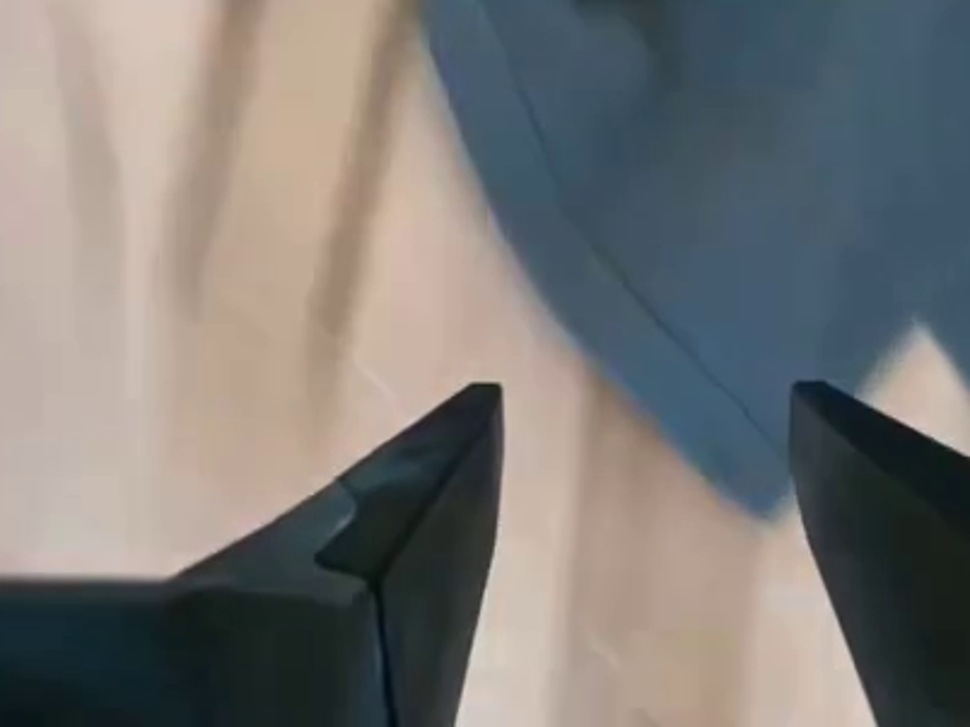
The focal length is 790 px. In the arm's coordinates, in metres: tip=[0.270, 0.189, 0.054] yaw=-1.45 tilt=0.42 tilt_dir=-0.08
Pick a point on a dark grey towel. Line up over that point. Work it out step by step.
Dark grey towel: pixel (869, 95)
Where the gripper would land: (605, 395)
Error right in the picture ≈ 0.061 m
Error up in the picture ≈ 0.069 m
Picture right, in the arm's axes = (cos(yaw), sin(yaw)) = (cos(-1.45), sin(-1.45)) = (0.121, -0.993)
Picture up, in the arm's axes = (-sin(yaw), cos(yaw)) = (0.993, 0.121)
Move = error right × picture right + error up × picture up = 0.061 × (0.121, -0.993) + 0.069 × (0.993, 0.121) = (0.076, -0.052) m
Goal = tip + move = (0.270, 0.189) + (0.076, -0.052) = (0.346, 0.137) m
Length of the move = √(0.076² + (-0.052)²) = 0.092 m
Lined up before moving (within 0.02 m)? 0.092 ≥ 0.02, so no
